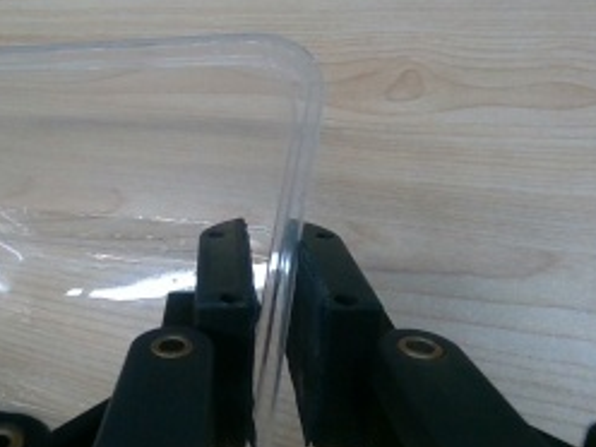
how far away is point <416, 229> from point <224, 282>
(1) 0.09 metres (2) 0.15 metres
1

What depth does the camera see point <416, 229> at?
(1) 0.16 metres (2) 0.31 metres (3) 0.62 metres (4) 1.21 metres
1

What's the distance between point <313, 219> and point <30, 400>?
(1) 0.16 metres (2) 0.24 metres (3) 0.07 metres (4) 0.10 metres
4

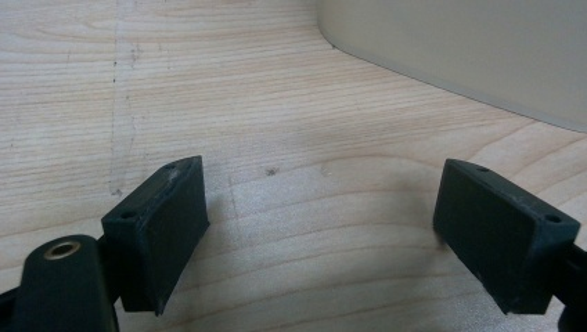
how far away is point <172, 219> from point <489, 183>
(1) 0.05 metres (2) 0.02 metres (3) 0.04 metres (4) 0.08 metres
4

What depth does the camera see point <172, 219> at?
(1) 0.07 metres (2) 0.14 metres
1

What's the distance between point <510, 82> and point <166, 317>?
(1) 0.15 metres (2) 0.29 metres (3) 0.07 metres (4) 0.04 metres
1

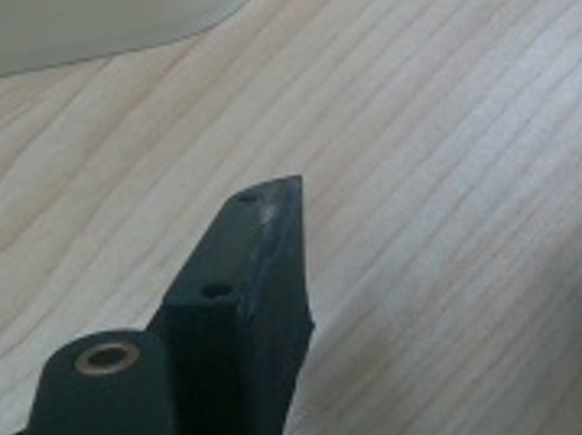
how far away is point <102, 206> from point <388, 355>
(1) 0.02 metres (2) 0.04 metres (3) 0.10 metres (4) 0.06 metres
4

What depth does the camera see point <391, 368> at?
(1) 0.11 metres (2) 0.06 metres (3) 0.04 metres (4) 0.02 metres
1

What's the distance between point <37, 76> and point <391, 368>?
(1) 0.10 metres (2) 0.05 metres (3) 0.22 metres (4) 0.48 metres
1

